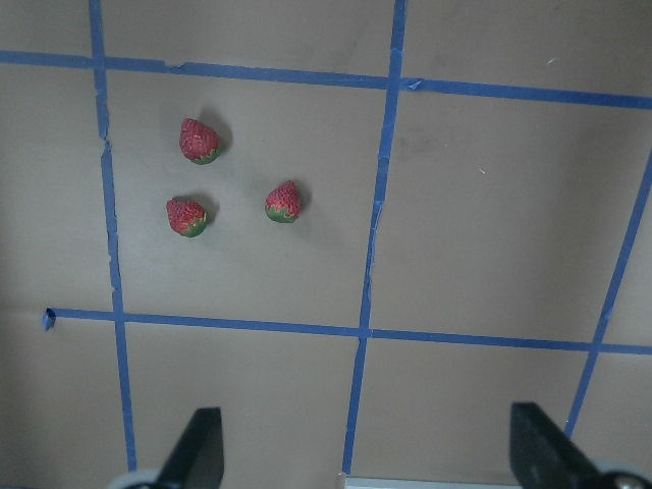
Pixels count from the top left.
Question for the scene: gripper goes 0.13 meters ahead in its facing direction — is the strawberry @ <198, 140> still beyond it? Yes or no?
yes
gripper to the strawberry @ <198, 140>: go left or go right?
left
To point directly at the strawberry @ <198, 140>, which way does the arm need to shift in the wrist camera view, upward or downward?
up
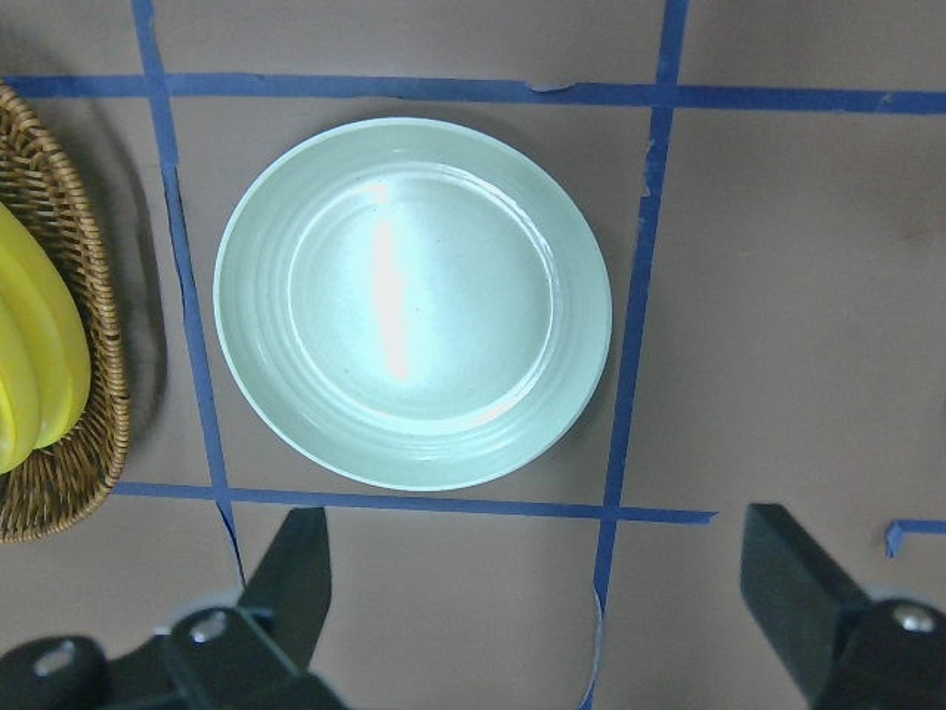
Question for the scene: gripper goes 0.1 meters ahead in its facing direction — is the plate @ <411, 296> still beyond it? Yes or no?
yes
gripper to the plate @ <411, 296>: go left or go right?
left
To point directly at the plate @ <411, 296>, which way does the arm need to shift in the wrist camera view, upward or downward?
up
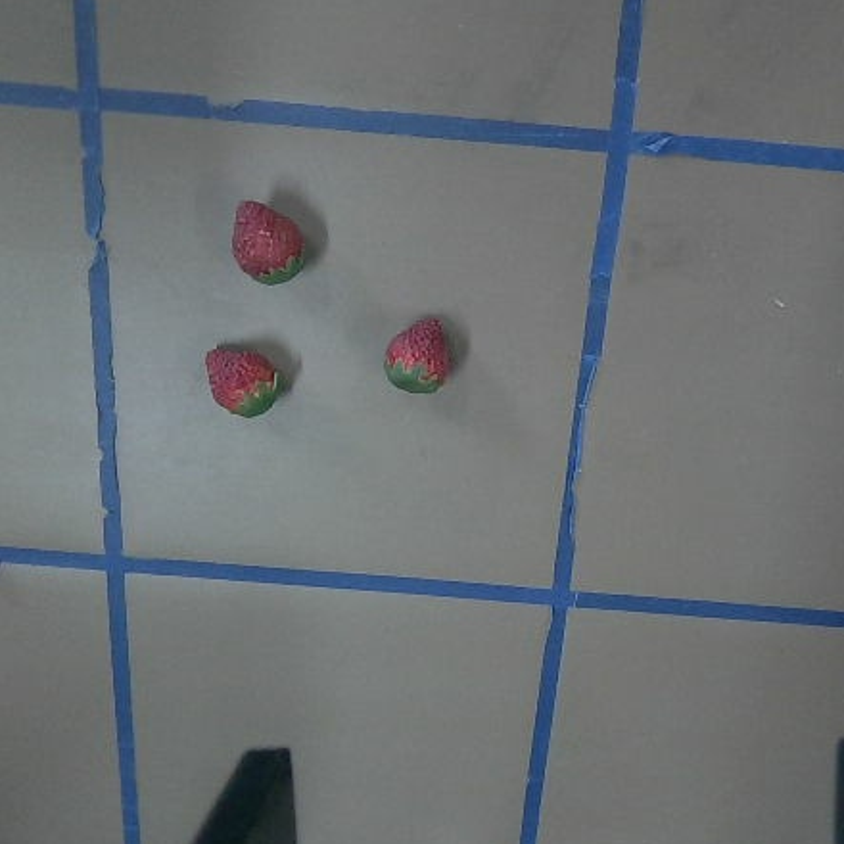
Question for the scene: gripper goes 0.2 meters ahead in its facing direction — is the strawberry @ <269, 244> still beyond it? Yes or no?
yes
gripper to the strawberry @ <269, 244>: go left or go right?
left
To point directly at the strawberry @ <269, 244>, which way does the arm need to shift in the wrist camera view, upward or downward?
up
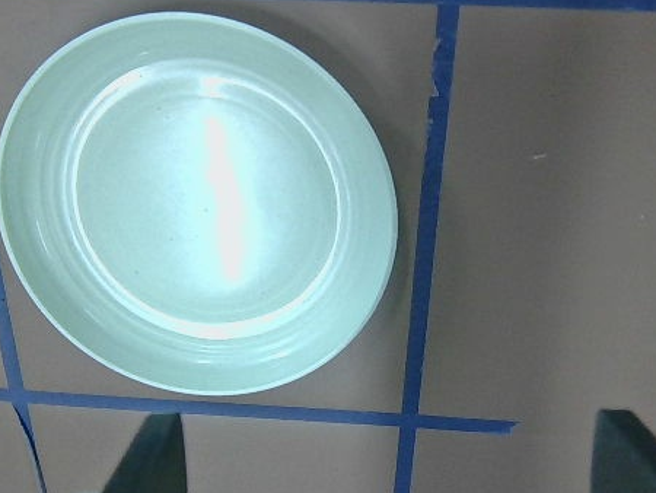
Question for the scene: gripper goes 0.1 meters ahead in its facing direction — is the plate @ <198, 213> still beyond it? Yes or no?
yes
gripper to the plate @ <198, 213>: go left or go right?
left
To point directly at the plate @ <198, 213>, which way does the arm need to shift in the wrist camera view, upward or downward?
up
